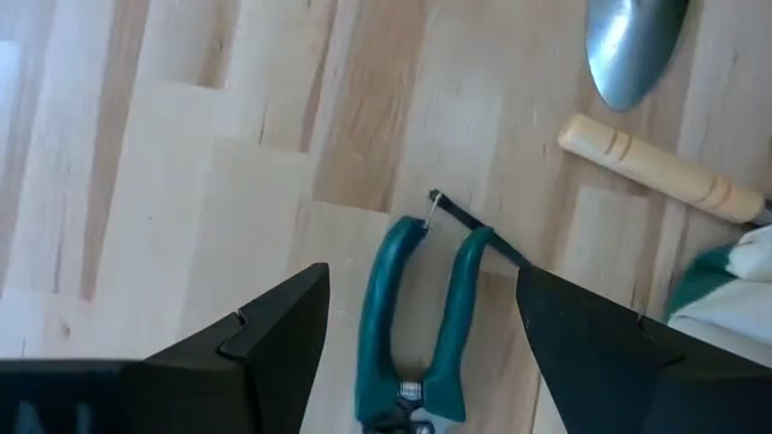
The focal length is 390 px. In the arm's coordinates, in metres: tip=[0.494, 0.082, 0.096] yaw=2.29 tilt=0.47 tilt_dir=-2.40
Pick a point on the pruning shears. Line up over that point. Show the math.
Pruning shears: pixel (454, 317)
Where the gripper would land: (412, 279)
Error right in the image ~ 0.018 m
Error up in the image ~ -0.017 m
Image right, in the arm's axes = (cos(yaw), sin(yaw)) = (cos(2.29), sin(2.29)) = (-0.659, 0.752)
Image up, in the arm's axes = (-sin(yaw), cos(yaw)) = (-0.752, -0.659)
Move = error right * image right + error up * image up = 0.018 * (-0.659, 0.752) + (-0.017) * (-0.752, -0.659) = (0.001, 0.025) m
Goal = tip + move = (0.494, 0.082) + (0.001, 0.025) = (0.495, 0.107) m
Distance to move = sqrt(0.001**2 + 0.025**2) = 0.025 m
Lined up before the move (within 0.02 m)? 0.025 >= 0.02, so no
